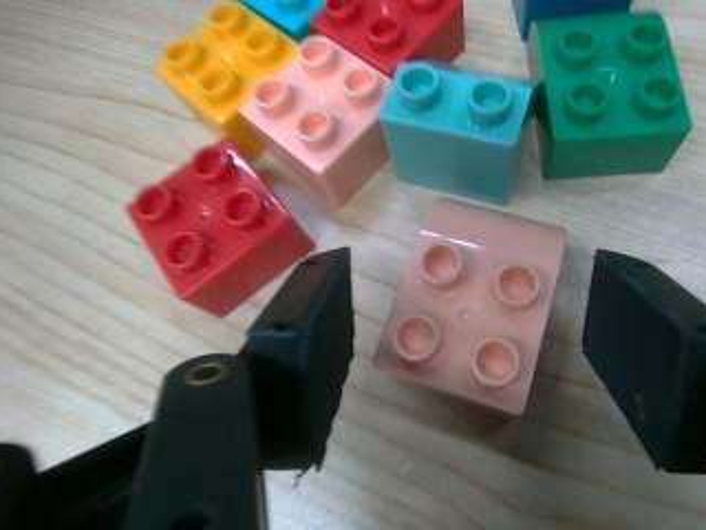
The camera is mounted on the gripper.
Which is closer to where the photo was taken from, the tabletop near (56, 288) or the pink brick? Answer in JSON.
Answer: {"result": "pink brick"}
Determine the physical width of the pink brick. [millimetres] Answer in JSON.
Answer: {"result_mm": 28}
